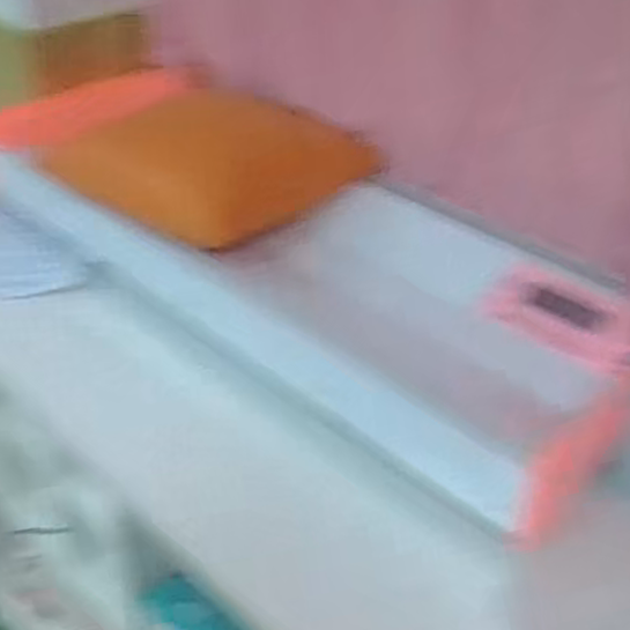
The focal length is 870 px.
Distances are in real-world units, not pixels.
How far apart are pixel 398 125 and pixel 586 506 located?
23.01 inches

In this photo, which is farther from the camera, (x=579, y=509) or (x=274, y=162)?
(x=274, y=162)

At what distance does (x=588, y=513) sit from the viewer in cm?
89.1

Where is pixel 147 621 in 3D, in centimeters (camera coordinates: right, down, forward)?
(-20.9, 38.1, 110.0)

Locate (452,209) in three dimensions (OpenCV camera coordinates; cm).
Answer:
(18.9, -14.4, 119.3)

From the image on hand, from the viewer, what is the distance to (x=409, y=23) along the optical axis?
1123mm

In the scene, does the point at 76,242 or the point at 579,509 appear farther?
the point at 76,242

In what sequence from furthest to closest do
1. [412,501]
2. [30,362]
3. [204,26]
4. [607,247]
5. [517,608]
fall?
1. [204,26]
2. [30,362]
3. [607,247]
4. [412,501]
5. [517,608]

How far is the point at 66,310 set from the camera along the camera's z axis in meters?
1.212

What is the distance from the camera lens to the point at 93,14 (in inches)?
52.72

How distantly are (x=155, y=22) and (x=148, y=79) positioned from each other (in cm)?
10.3

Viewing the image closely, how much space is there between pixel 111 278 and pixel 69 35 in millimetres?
387

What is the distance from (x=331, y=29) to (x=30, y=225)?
20.34 inches

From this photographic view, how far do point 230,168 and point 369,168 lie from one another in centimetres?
19.8

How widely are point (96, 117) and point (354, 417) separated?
64.2 cm

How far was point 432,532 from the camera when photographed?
819 millimetres

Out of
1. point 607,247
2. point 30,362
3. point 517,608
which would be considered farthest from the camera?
point 30,362

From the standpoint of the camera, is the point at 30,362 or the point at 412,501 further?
the point at 30,362

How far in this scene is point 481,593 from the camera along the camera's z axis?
2.492 feet

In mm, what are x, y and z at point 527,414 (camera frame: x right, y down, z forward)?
(218, 102, 894)

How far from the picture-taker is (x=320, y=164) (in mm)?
1226

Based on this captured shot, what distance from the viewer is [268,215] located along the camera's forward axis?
48.25 inches

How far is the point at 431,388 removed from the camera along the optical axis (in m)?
0.976
